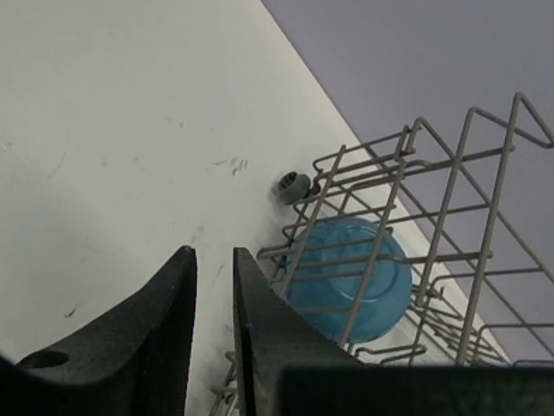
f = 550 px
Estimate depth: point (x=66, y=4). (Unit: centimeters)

about 44.6 cm

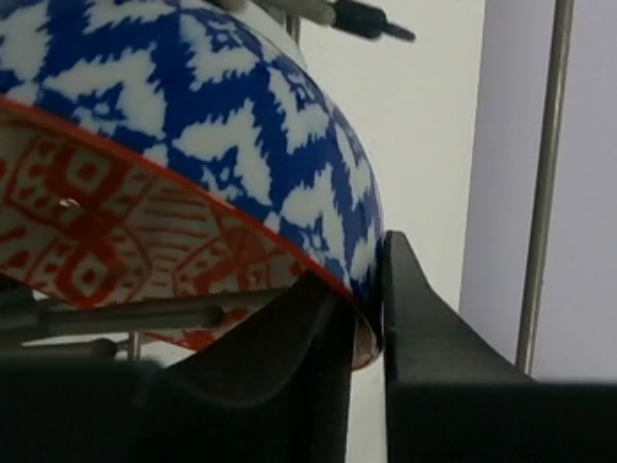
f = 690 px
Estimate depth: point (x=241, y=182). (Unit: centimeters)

about 10.2 cm

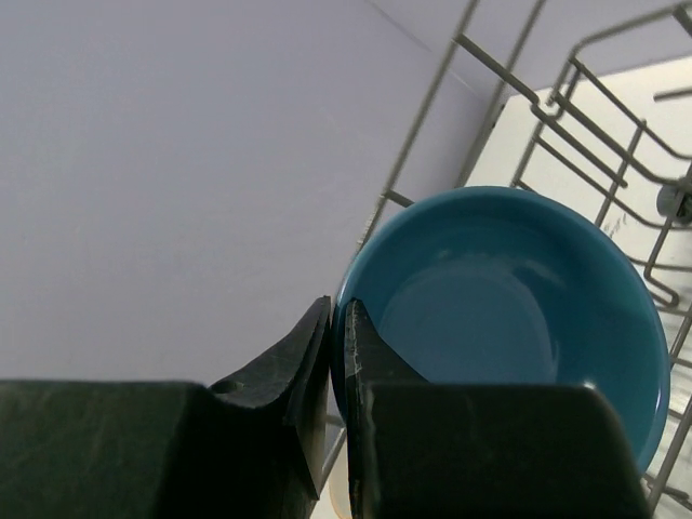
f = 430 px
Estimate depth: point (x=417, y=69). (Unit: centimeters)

about 59.9 cm

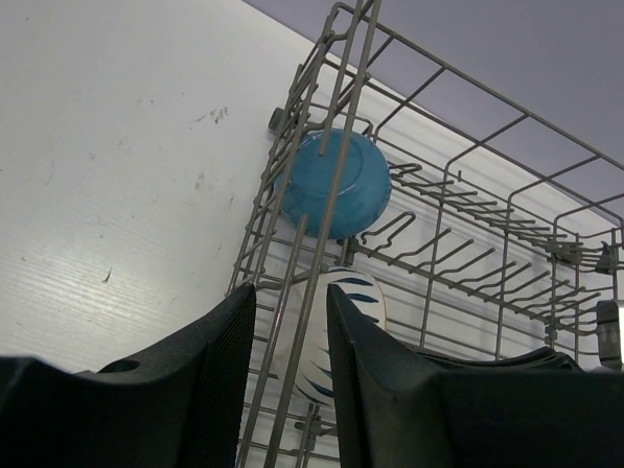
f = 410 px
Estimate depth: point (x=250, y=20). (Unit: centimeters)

about 52.1 cm

